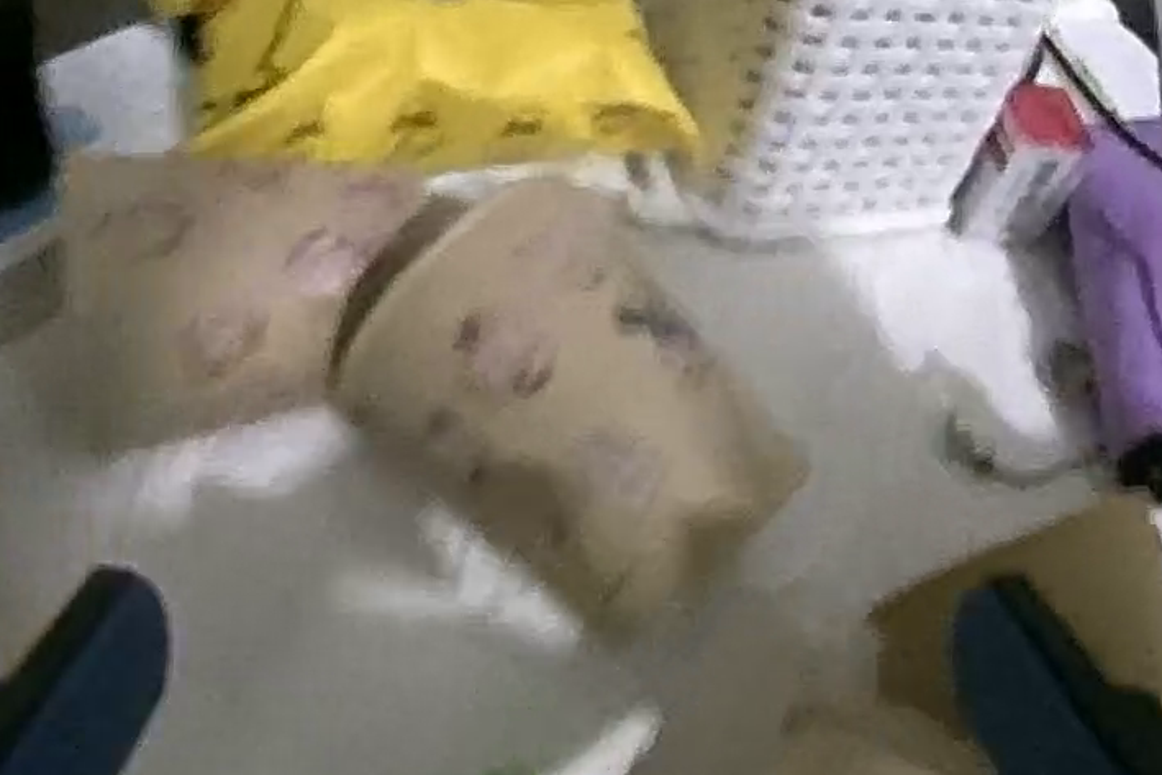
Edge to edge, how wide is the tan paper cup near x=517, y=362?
~5.9 cm

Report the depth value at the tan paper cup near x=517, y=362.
~19.0 cm

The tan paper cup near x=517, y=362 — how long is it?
~8.5 cm

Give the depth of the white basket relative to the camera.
~25.5 cm

